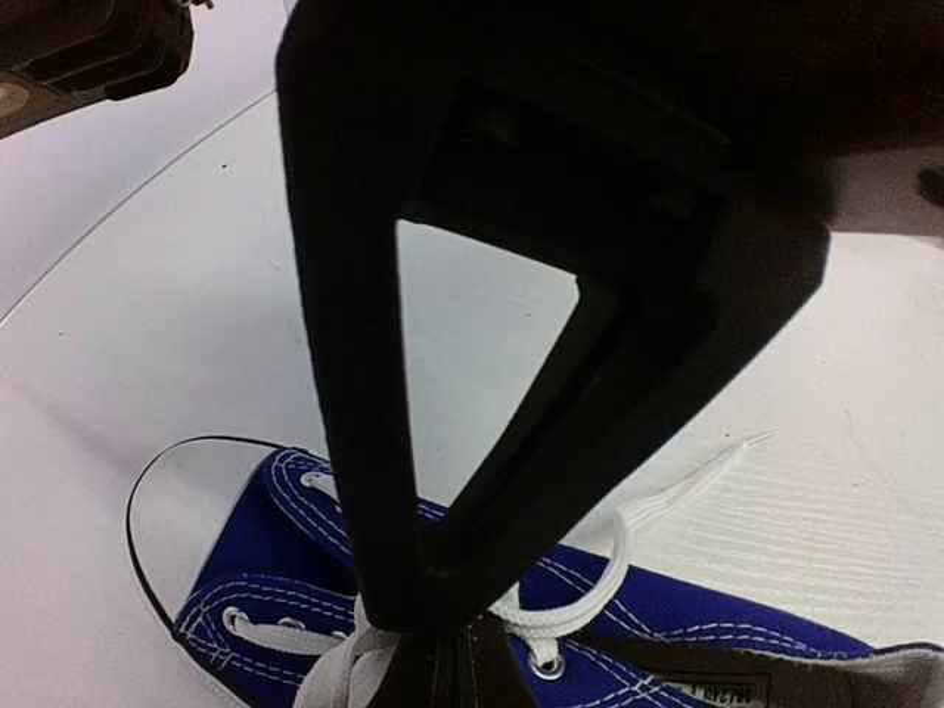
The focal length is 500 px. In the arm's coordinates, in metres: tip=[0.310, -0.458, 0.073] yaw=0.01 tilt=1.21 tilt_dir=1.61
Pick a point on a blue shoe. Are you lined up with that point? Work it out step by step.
Blue shoe: at (667, 642)
Spot straight below the gripper: (460, 599)
Error right in the image ≈ 0.045 m
Error up in the image ≈ -0.011 m
Image right, in the arm's axes = (cos(yaw), sin(yaw)) = (cos(0.01), sin(0.01)) = (1.000, 0.010)
Image up, in the arm's axes = (-sin(yaw), cos(yaw)) = (-0.010, 1.000)
Move = error right × image right + error up × image up = 0.045 × (1.000, 0.010) + (-0.011) × (-0.010, 1.000) = (0.045, -0.011) m
Goal = tip + move = (0.310, -0.458) + (0.045, -0.011) = (0.355, -0.469) m
Length of the move = √(0.045² + (-0.011)²) = 0.046 m
Lined up (within 0.02 m)? 0.046 ≥ 0.02, so no
